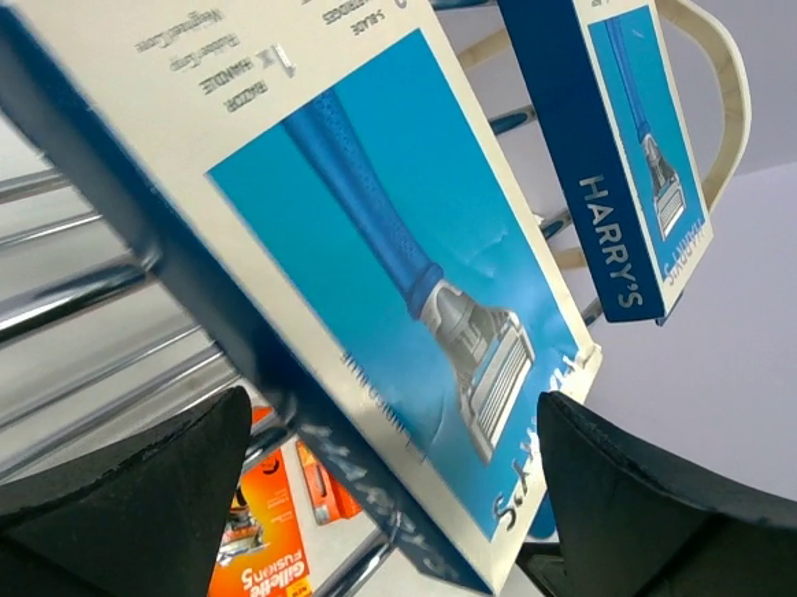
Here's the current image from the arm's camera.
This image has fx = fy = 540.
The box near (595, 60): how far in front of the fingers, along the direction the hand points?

6.5 inches.

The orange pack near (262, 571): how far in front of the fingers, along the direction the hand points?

2.4 inches.

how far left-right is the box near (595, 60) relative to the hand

3.3 inches right.

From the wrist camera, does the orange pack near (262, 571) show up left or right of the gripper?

Left.

